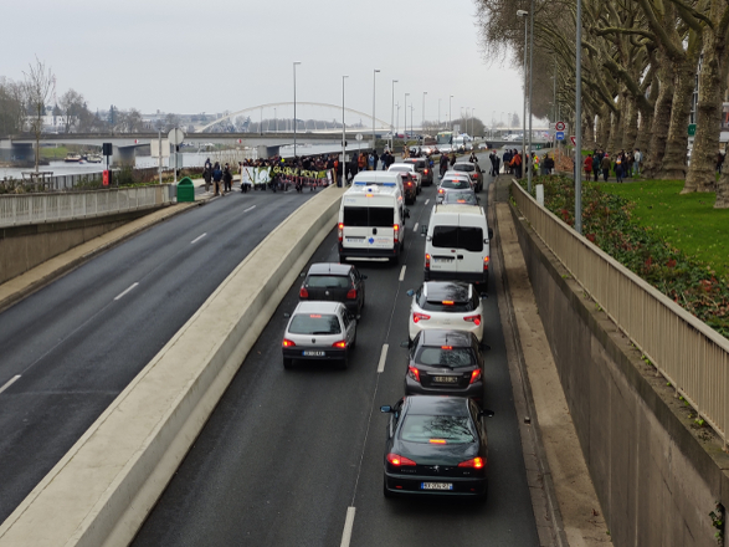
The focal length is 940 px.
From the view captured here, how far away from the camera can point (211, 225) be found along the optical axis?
4126 cm

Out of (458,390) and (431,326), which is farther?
(431,326)

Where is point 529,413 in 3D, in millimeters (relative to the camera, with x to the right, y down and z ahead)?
(3394, 2870, 19338)

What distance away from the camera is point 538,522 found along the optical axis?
47.0 ft

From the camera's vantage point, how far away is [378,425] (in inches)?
734

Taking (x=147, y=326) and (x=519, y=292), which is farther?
(x=519, y=292)

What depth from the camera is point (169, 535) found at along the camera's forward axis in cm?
1409

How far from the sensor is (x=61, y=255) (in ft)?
115

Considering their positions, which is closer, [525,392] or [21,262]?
[525,392]

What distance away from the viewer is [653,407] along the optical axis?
10.7m

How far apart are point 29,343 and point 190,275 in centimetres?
764

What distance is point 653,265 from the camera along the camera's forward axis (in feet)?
60.2

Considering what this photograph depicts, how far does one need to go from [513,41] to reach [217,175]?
27512 mm

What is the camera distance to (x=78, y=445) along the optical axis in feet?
52.3

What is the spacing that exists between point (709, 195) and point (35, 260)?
24488 mm

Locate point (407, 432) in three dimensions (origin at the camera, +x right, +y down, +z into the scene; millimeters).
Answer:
(684, 2492, 14837)

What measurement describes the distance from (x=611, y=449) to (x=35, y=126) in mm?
58998

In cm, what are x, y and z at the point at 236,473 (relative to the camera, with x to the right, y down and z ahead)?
(-222, 345, 1637)

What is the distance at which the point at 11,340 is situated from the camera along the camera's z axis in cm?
2449

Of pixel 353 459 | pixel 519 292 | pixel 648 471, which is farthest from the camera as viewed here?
pixel 519 292

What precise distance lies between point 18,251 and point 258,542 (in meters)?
21.0

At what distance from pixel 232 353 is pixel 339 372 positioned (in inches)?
102

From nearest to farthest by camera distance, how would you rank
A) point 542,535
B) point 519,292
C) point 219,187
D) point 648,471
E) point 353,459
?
1. point 648,471
2. point 542,535
3. point 353,459
4. point 519,292
5. point 219,187
